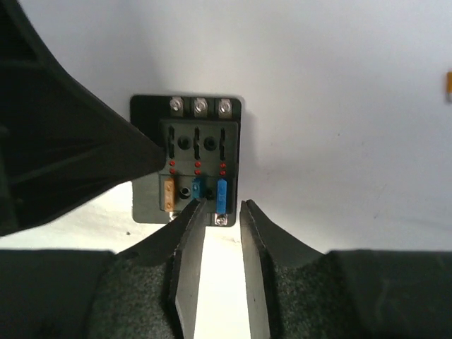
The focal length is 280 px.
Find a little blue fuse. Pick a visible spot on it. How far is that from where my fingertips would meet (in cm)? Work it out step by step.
Where the fingertips would meet: at (217, 205), depth ≈ 14.9 cm
Little blue fuse: at (222, 187), depth ≈ 16.1 cm
Ahead = object depth - fingertip depth = 16.1 - 14.9 = 1.2 cm
Right of the fingertips ≈ 0.2 cm
Down from the fingertips ≈ -0.9 cm
Distance = √(ahead² + right² + down²) = √(1.2² + 0.2² + (-0.9)²) = 1.5 cm
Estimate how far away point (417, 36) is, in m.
0.161
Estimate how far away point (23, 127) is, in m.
0.096
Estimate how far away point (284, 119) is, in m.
0.172
